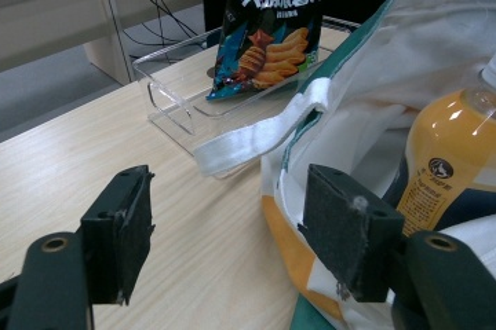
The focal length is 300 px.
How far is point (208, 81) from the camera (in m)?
0.45
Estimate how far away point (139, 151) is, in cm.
35.0
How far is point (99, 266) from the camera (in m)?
0.07
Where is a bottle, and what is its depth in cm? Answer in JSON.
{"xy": [441, 193], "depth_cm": 15.1}
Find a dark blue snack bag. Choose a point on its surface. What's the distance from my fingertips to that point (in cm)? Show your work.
Where the fingertips would meet: at (230, 184), depth ≈ 11.4 cm
Dark blue snack bag: at (270, 29), depth ≈ 33.4 cm
Ahead = object depth - fingertip depth = 33.4 - 11.4 = 22.0 cm
Right of the fingertips ≈ 6.4 cm
Down from the fingertips ≈ -16.0 cm
Distance = √(ahead² + right² + down²) = √(22.0² + 6.4² + (-16.0)²) = 27.9 cm
